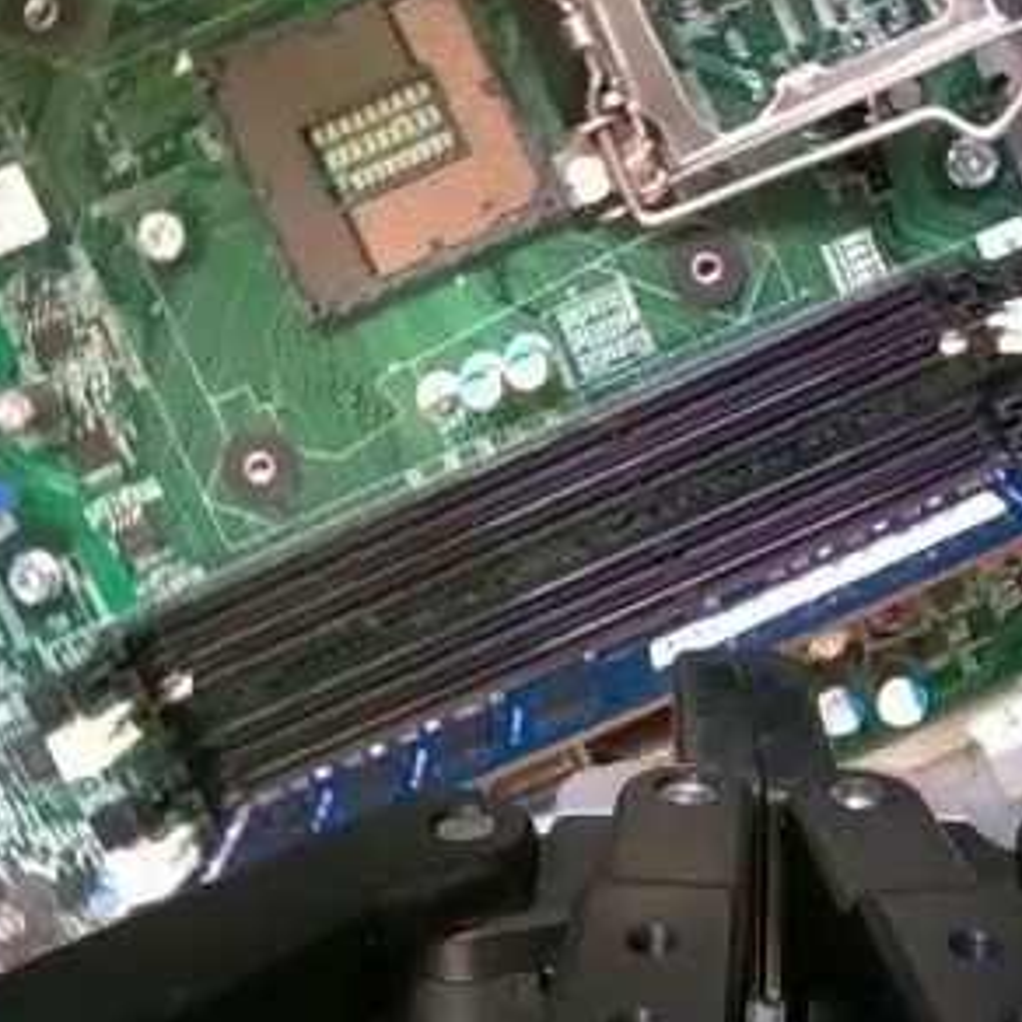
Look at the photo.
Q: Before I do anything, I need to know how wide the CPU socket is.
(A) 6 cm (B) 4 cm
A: B
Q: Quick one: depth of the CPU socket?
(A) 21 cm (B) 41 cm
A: A
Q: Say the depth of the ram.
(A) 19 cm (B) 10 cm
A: A
